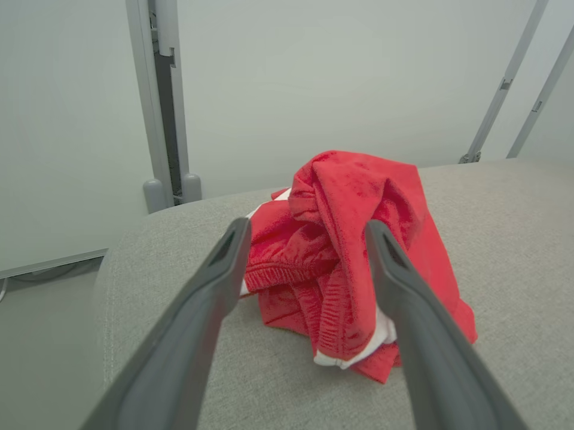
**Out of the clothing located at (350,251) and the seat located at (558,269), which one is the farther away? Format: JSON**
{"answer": "seat"}

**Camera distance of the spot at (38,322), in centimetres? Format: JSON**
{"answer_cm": 62.1}

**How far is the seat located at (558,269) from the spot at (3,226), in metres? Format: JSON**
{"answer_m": 0.894}

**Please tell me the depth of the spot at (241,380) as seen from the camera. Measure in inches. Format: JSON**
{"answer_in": 8.4}

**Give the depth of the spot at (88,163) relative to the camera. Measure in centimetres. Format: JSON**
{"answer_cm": 57.5}

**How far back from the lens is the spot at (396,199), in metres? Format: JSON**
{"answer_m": 0.176}

